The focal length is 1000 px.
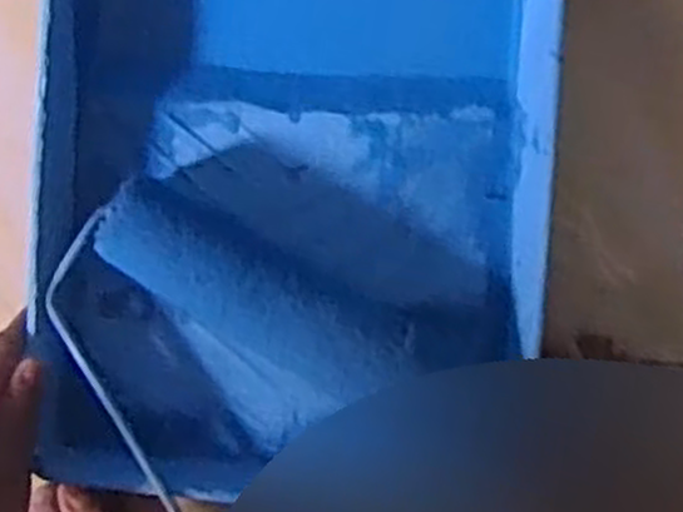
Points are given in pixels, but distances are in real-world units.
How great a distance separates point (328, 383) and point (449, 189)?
0.129 m

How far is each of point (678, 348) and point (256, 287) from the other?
9.52 inches

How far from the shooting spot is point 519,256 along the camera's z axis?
550 millimetres

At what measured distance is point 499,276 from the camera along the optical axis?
562 millimetres

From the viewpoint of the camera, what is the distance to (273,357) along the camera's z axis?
573 millimetres

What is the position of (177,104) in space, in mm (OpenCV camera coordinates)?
(-95, -88, 566)

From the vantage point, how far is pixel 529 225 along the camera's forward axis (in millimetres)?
546

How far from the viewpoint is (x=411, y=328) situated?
0.569 meters

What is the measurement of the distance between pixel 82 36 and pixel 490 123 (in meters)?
0.233

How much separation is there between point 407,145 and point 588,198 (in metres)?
0.117

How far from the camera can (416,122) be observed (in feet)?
1.849

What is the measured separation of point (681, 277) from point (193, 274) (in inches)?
10.93

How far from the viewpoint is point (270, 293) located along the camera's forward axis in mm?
570

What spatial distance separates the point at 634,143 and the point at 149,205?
11.13 inches

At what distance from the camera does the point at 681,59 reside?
584mm

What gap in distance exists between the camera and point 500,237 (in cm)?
56.1

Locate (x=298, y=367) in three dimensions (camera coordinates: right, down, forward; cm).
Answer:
(-2.5, 6.2, 57.4)

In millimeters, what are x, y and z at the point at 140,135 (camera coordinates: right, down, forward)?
(-115, -70, 565)
